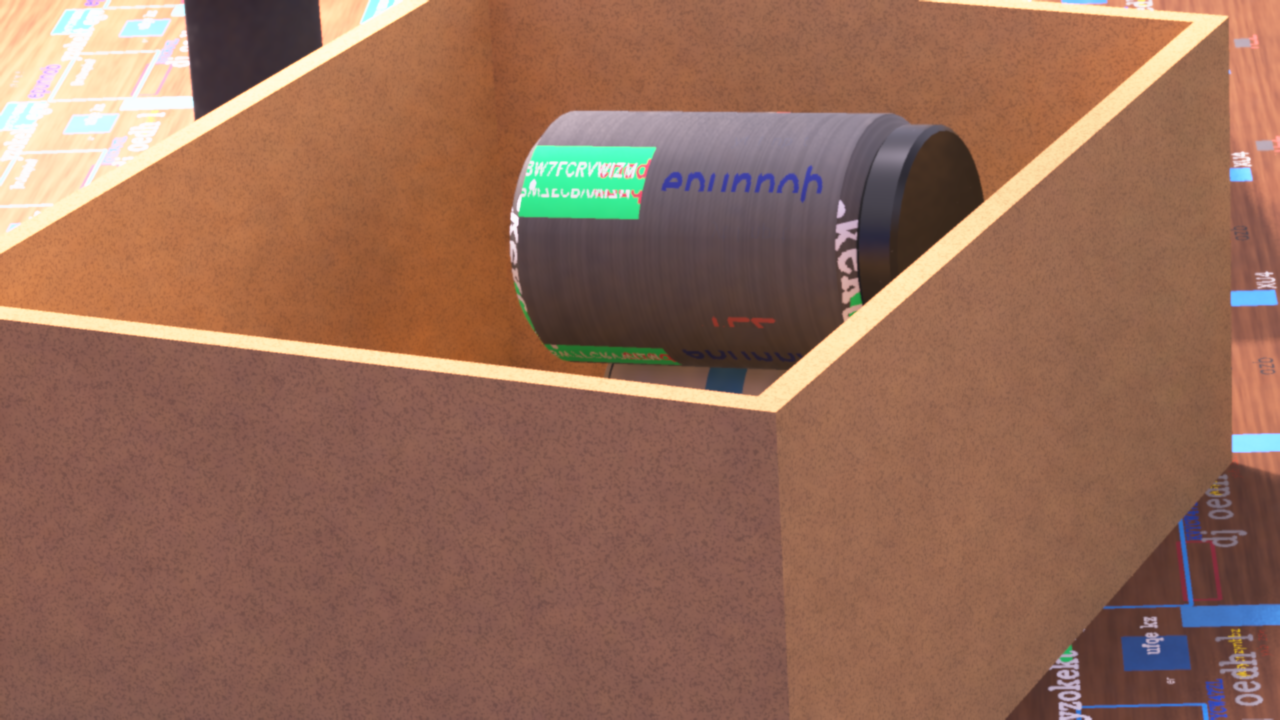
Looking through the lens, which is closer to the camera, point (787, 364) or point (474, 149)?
point (787, 364)

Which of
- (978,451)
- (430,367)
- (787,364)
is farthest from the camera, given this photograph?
(787,364)

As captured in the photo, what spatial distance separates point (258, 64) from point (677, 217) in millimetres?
393

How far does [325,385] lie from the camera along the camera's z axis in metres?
1.345

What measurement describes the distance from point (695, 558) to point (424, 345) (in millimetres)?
423

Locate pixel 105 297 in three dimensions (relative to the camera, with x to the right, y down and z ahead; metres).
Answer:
(-0.176, -0.021, 1.506)

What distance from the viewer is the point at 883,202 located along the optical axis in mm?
1516

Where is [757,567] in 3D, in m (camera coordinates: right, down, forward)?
(0.033, 0.059, 1.302)

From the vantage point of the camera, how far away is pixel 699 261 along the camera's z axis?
1.541 metres

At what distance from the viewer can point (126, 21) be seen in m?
2.298

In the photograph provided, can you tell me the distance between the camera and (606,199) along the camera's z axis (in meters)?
1.558

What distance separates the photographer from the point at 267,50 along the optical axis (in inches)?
74.39

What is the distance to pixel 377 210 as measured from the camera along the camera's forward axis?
5.483 ft

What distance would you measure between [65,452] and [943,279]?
10.74 inches

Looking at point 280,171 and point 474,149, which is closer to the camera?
point 280,171

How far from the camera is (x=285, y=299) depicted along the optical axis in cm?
161.6

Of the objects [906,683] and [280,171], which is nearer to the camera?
[906,683]

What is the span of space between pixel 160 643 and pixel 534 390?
168 millimetres

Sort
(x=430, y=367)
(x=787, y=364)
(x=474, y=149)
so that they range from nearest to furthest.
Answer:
(x=430, y=367) < (x=787, y=364) < (x=474, y=149)

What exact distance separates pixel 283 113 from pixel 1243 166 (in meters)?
0.551

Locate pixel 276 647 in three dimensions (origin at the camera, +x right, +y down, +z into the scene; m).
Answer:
(-0.110, 0.087, 1.386)

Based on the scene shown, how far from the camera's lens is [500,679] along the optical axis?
135.4 centimetres

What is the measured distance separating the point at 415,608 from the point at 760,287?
0.227 meters
